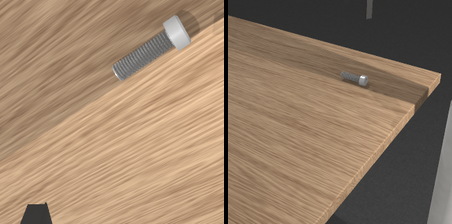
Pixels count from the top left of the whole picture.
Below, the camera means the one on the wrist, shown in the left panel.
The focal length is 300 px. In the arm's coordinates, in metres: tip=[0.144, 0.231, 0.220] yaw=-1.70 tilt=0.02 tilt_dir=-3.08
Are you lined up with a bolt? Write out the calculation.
Bolt: pixel (154, 48)
Where the gripper would land: (158, 53)
Error right in the picture ≈ -0.003 m
Error up in the picture ≈ 0.004 m
Picture right, in the arm's axes = (cos(yaw), sin(yaw)) = (cos(-1.70), sin(-1.70)) = (-0.129, -0.992)
Picture up, in the arm's axes = (-sin(yaw), cos(yaw)) = (0.992, -0.129)
Move = error right × picture right + error up × picture up = -0.003 × (-0.129, -0.992) + 0.004 × (0.992, -0.129) = (0.004, 0.002) m
Target = tip + move = (0.144, 0.231) + (0.004, 0.002) = (0.148, 0.233) m
Distance to move = √(0.004² + 0.002²) = 0.004 m
Lined up (within 0.02 m)? 0.004 < 0.02, so yes
